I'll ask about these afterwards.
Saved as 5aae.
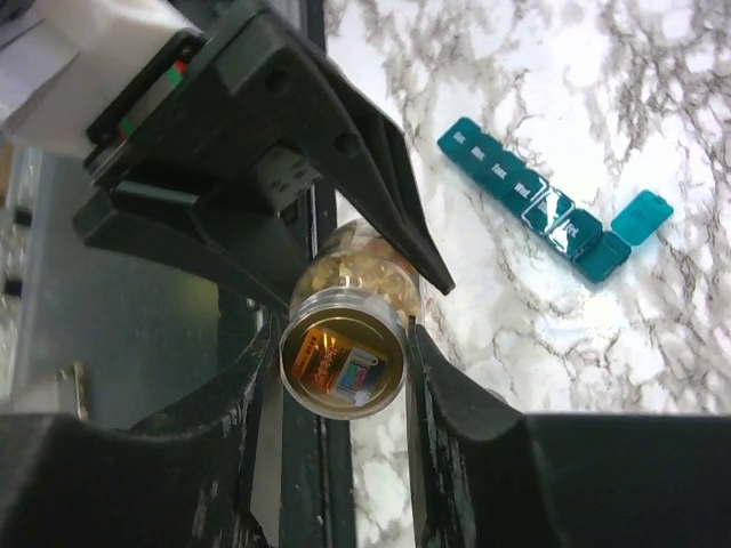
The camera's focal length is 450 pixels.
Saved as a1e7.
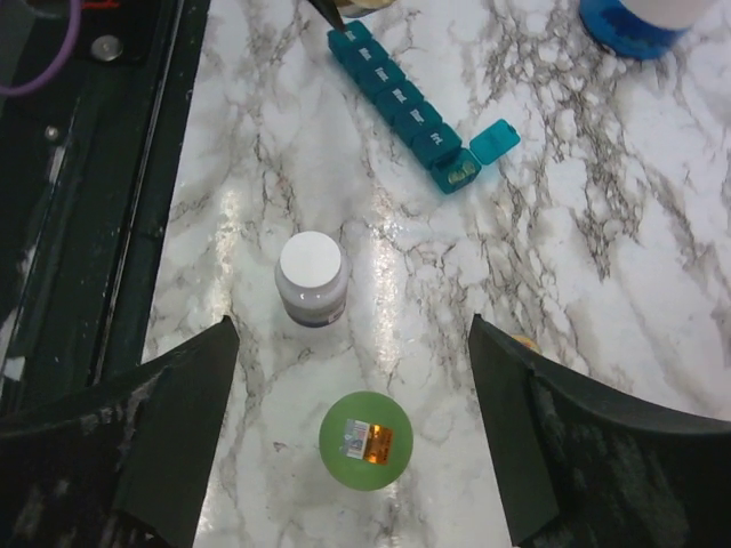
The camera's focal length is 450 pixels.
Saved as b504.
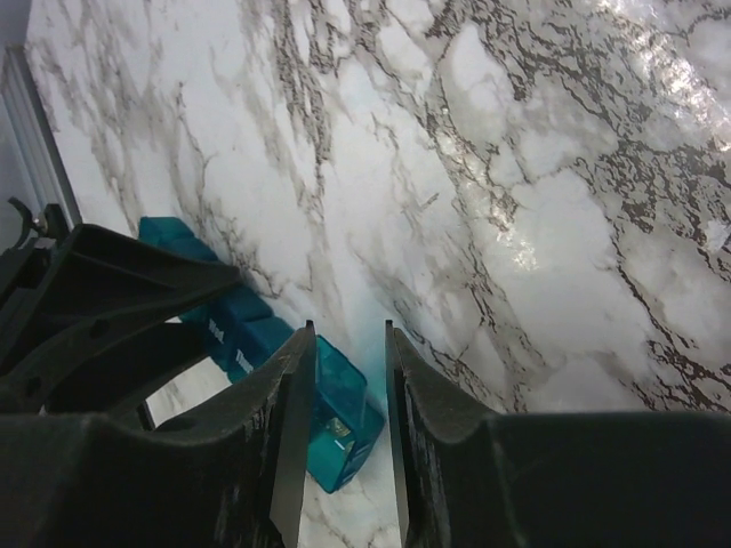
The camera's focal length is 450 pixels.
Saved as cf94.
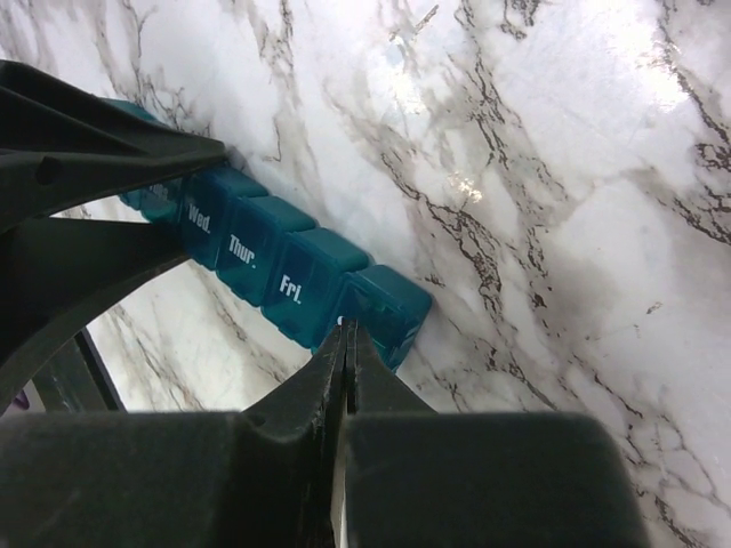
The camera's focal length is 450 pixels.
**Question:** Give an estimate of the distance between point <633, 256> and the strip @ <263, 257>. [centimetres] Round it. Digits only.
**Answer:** 12

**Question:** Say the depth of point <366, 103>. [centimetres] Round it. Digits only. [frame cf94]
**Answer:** 16

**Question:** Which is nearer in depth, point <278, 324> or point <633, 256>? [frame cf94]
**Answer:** point <633, 256>

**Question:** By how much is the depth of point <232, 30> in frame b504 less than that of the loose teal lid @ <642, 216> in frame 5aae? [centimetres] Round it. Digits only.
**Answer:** 12

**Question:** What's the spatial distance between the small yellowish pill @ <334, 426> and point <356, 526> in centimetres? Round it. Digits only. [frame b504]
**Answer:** 7

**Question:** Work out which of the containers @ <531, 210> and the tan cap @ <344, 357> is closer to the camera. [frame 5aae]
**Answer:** tan cap

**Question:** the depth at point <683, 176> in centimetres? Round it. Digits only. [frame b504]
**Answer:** 12

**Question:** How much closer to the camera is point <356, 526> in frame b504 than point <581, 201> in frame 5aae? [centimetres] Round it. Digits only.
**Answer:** 18

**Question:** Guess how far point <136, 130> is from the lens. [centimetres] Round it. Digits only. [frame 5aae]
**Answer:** 13

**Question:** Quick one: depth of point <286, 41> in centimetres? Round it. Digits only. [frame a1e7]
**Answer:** 45

